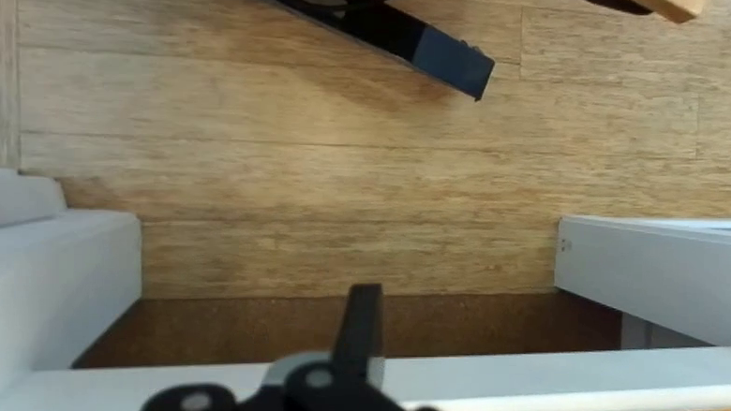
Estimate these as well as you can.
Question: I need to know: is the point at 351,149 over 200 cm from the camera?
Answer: No.

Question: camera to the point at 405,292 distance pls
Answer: About 130 cm.

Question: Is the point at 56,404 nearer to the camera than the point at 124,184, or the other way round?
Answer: The point at 56,404.

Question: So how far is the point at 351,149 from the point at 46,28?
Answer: About 52 cm.

